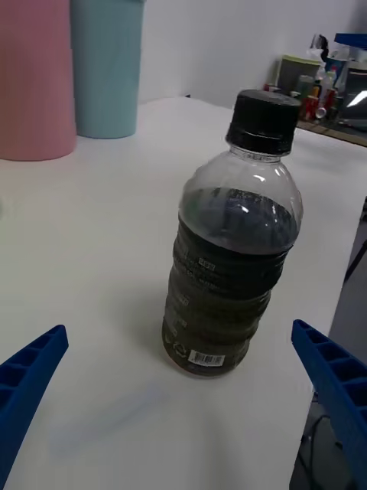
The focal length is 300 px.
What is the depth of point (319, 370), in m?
0.118
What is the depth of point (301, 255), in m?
0.359
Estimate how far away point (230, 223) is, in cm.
14.6
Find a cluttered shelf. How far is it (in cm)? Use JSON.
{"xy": [321, 85], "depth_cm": 161.1}
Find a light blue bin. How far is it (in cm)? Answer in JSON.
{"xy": [105, 69], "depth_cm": 50.1}
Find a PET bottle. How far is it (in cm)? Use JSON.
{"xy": [229, 253], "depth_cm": 15.1}
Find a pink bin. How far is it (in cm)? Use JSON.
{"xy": [34, 76], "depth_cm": 40.0}
